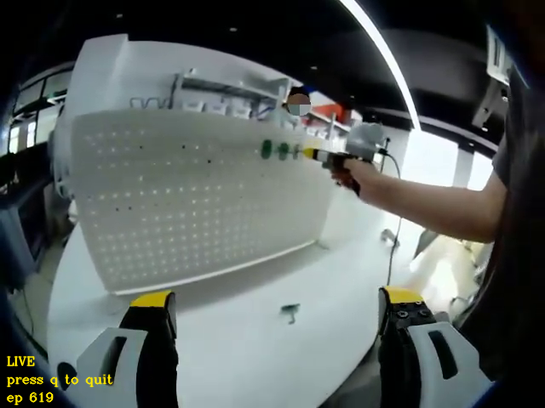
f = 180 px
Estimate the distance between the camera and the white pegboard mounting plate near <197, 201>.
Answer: 1.1 ft
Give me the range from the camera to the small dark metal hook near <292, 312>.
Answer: 1.2 ft
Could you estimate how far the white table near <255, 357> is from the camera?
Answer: 0.8 ft
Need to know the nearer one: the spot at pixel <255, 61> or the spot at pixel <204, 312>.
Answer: the spot at pixel <204, 312>
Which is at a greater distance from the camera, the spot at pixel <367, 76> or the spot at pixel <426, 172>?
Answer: the spot at pixel <426, 172>
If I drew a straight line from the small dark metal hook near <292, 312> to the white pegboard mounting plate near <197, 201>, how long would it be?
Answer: 1.0 ft
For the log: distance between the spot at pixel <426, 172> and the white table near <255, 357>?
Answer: 19.0 ft
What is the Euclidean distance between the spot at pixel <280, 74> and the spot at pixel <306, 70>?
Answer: 1.6 ft
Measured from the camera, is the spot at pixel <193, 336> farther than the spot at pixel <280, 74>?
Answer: no
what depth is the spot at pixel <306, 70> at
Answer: 8.6 ft
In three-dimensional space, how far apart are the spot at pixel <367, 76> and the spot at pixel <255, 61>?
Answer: 6.8 ft
